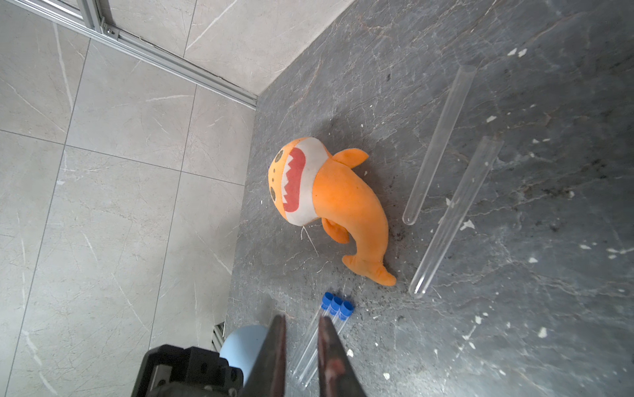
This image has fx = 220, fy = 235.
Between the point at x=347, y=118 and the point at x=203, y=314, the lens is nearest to the point at x=347, y=118.
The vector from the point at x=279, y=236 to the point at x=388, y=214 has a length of 26.6 centimetres.
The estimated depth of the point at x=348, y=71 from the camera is 36.7 centimetres.
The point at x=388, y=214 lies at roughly 26.5 centimetres from the camera.
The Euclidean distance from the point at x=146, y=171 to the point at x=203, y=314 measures 42.4 centimetres.
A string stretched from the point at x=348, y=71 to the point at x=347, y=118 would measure 8.0 centimetres.
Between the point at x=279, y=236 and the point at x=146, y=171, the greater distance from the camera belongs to the point at x=146, y=171.
